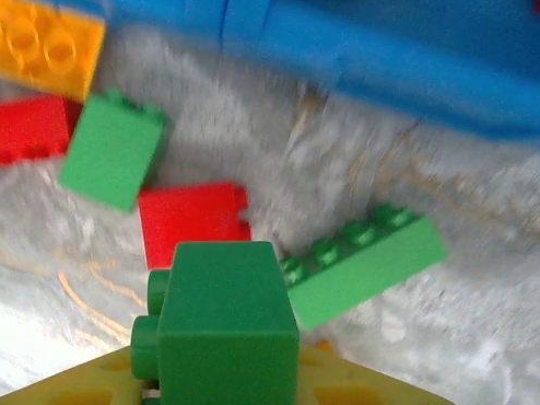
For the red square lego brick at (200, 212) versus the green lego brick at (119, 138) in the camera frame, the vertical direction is down.
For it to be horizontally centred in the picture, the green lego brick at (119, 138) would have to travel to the right.
